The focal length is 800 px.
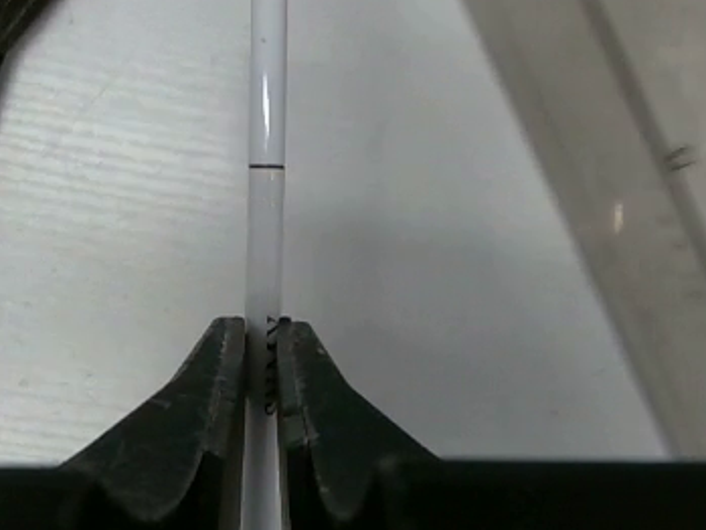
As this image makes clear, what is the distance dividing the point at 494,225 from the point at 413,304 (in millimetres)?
32

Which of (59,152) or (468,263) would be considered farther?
(468,263)

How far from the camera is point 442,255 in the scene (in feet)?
0.741

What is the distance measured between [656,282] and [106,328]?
15.5 cm

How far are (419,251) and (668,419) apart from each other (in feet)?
0.285

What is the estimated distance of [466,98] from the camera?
0.225 meters

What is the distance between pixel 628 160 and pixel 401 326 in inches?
3.13

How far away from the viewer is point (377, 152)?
0.725 feet

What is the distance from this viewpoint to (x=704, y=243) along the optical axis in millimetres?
238

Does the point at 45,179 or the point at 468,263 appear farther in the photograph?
the point at 468,263

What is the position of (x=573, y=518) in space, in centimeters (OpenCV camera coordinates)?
(0.9, 1.0, 3.4)

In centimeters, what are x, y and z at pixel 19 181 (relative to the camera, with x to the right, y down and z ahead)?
(-8.9, -2.2, 20.4)

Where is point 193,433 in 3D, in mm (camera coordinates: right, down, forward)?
(-18, 19, 90)

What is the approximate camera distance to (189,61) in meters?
0.210

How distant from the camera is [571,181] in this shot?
23.1cm

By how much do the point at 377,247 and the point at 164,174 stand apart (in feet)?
0.202

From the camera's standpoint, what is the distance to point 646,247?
23.6 centimetres

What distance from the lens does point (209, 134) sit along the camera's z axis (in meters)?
0.212

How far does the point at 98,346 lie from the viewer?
0.690 feet

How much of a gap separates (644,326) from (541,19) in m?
0.092
